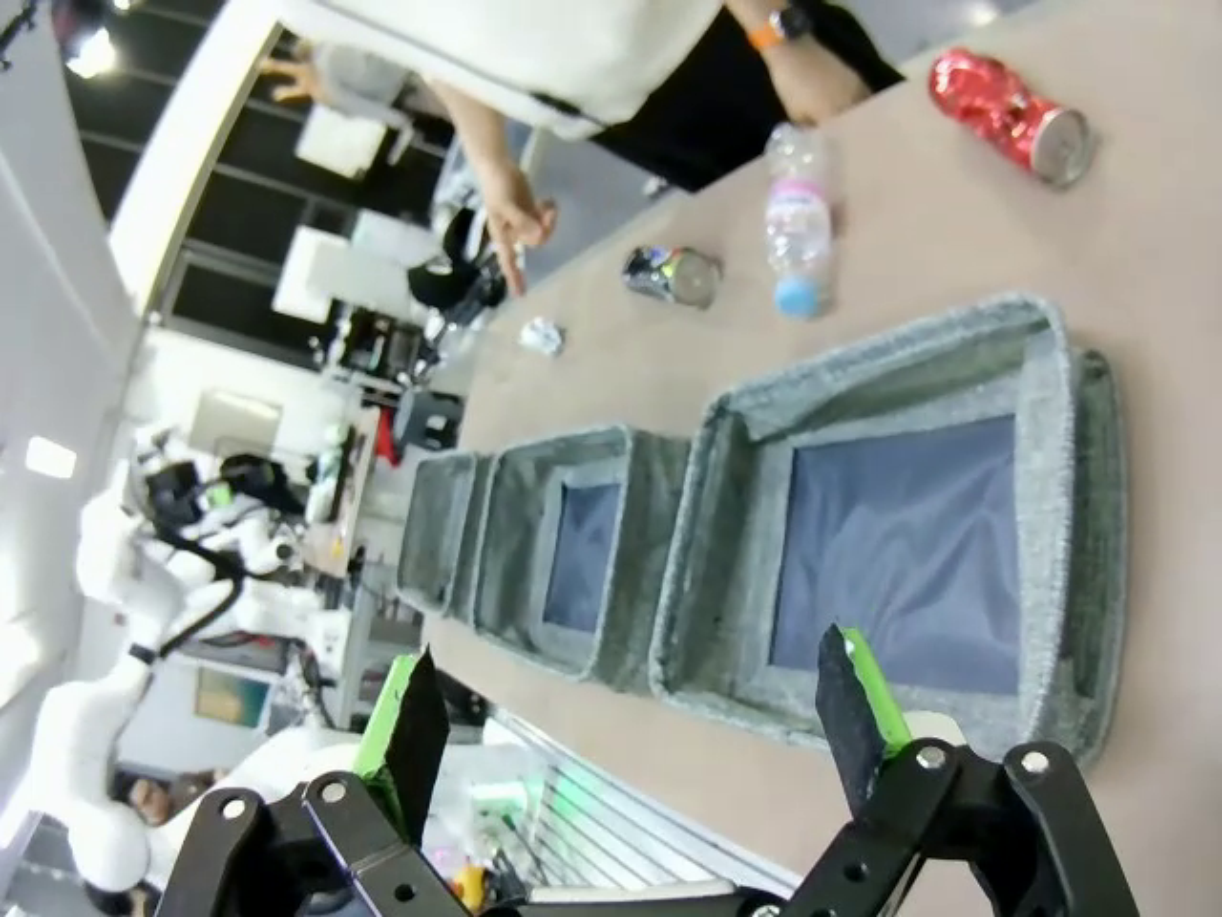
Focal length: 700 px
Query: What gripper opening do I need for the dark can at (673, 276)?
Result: about 4.9 cm
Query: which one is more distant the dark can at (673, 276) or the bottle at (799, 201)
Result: the dark can
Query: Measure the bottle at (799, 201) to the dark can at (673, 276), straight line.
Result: about 15.8 cm
